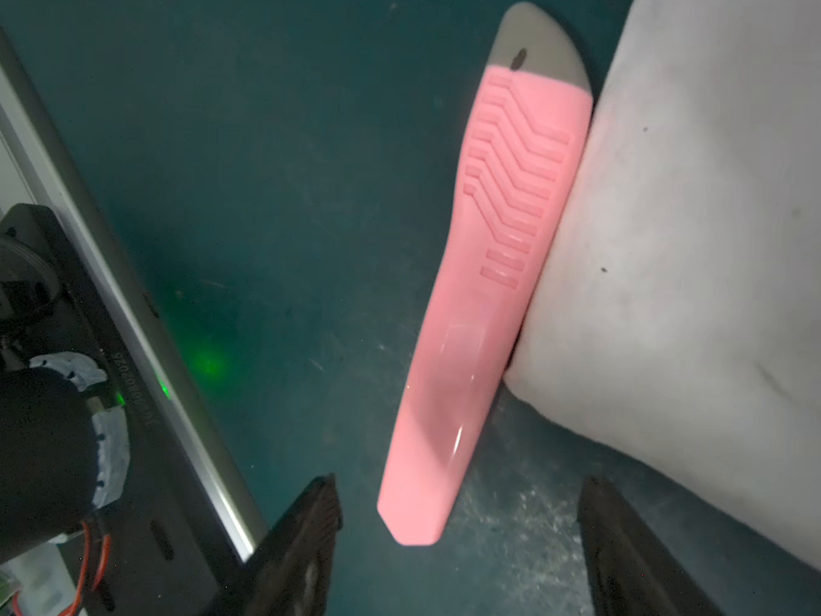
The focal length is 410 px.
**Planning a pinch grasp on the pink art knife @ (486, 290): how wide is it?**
28 millimetres

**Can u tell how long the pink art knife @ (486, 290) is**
152 millimetres

